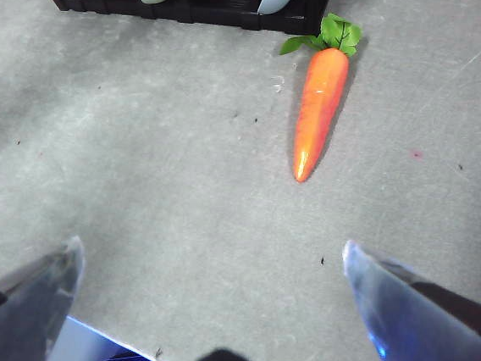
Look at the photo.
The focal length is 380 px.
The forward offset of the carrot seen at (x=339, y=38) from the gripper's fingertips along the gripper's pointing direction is 31 centimeters.
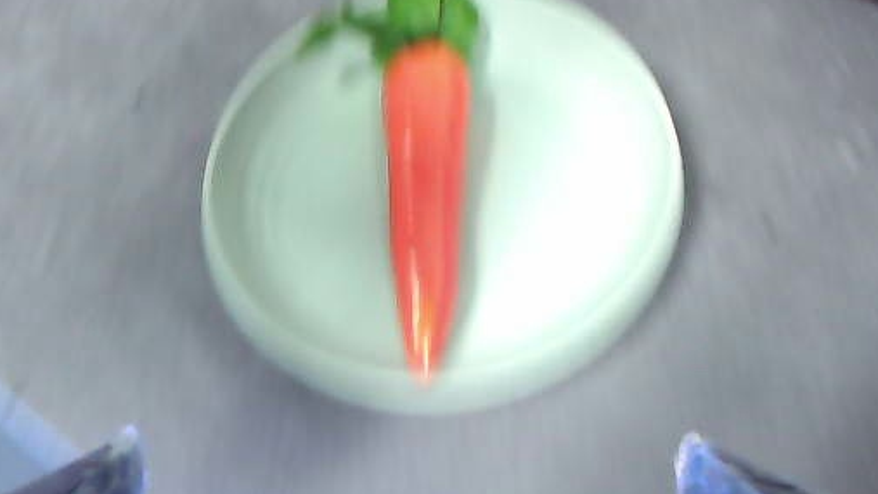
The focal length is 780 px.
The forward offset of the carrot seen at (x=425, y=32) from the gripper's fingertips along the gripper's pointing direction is 25 centimeters.
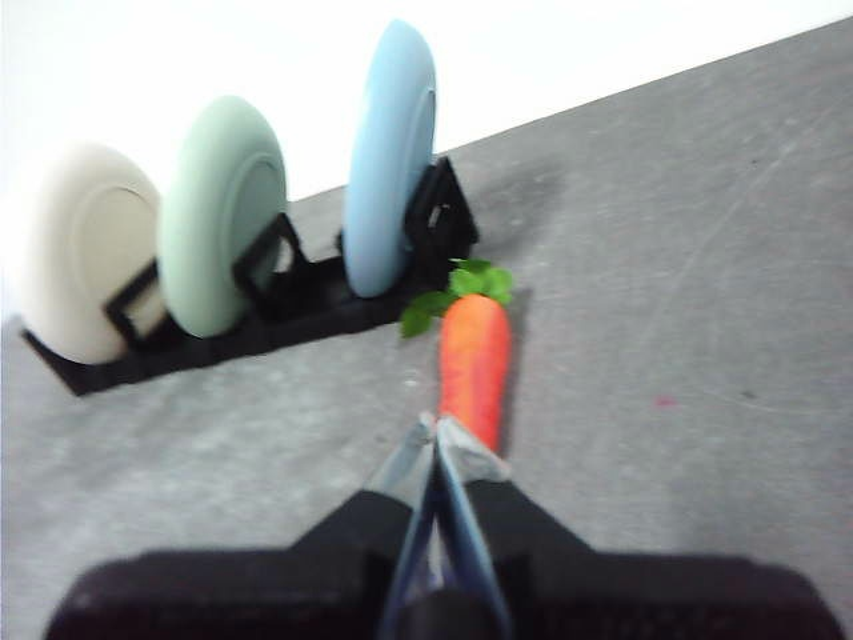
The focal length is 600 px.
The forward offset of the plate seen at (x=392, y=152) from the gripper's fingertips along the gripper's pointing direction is 27 centimeters.
